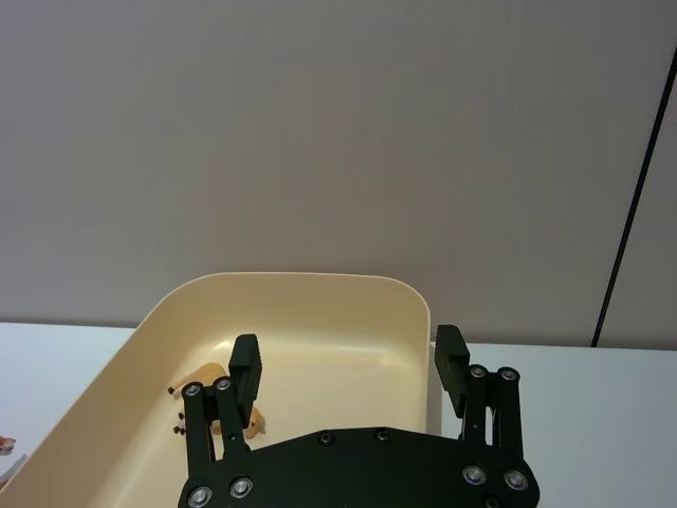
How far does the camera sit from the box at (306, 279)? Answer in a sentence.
It's roughly 15.2 inches from the lens.
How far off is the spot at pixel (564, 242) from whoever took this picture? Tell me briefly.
12.8 inches, roughly.
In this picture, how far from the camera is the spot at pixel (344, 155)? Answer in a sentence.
It's roughly 12.4 inches from the lens.
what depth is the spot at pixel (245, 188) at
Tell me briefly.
About 13.8 inches.
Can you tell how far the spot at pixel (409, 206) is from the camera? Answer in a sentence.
The spot at pixel (409, 206) sits about 13.1 inches away.
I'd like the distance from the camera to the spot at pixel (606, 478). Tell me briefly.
Around 11.3 inches.
